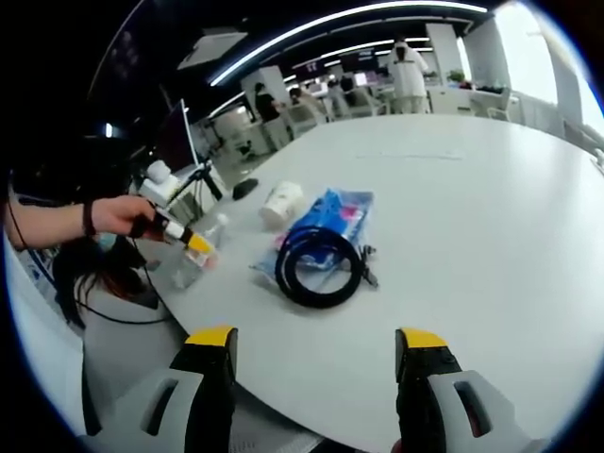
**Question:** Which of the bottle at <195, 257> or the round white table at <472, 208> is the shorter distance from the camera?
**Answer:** the round white table

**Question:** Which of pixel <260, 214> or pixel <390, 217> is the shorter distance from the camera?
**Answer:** pixel <390, 217>

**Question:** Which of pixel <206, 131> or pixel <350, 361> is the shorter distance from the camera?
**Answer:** pixel <350, 361>

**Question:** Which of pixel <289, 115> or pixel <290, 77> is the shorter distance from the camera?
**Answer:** pixel <289, 115>

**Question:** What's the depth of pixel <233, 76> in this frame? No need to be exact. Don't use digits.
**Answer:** three thousand three hundred sixty-nine millimetres

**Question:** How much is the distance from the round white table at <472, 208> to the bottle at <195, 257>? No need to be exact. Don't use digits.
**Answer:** five hundred nine millimetres

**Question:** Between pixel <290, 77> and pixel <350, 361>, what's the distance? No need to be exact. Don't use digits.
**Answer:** four thousand seven hundred twelve millimetres

